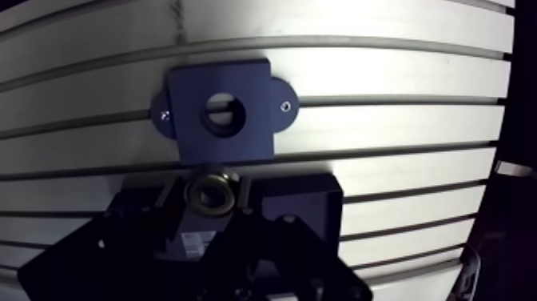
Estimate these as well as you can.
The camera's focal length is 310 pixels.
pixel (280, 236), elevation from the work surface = 145 mm
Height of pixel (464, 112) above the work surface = 0 mm
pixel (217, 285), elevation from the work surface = 180 mm
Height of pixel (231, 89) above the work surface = 24 mm
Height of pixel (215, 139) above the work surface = 25 mm
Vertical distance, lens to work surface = 241 mm
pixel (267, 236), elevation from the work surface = 142 mm
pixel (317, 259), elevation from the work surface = 165 mm
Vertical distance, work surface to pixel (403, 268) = 0 mm
